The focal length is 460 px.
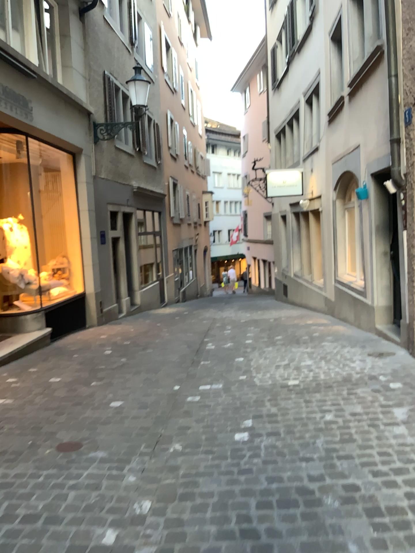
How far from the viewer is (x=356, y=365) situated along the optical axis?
15.2 ft

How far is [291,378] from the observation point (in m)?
4.43

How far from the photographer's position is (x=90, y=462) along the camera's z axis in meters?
2.87

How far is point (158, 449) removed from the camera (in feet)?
9.98

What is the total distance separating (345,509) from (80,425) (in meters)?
2.06

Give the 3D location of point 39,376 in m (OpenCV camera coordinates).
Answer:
(-1.78, 1.12, 4.91)

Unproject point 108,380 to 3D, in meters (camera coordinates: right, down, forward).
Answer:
(-1.01, 1.13, 4.72)

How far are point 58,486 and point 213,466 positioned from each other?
891mm

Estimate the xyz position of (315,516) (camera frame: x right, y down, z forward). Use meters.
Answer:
(0.52, 1.17, 2.19)

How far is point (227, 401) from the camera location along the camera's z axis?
3924 millimetres

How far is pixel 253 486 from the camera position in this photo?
2.49m

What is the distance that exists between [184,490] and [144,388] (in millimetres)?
1971

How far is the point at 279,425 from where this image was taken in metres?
3.30

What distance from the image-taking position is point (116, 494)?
2486 millimetres

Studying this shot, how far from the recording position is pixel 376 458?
2715 millimetres
